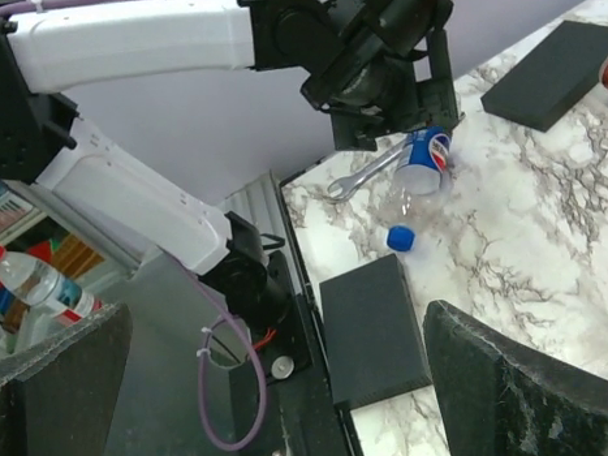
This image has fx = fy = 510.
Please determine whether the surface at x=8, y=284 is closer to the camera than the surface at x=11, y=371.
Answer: no
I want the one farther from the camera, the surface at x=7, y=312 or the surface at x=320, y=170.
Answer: the surface at x=7, y=312
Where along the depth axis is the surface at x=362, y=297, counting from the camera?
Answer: 577 mm
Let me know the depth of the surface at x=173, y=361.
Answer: 703 mm
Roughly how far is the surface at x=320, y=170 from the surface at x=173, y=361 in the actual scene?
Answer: 360 mm
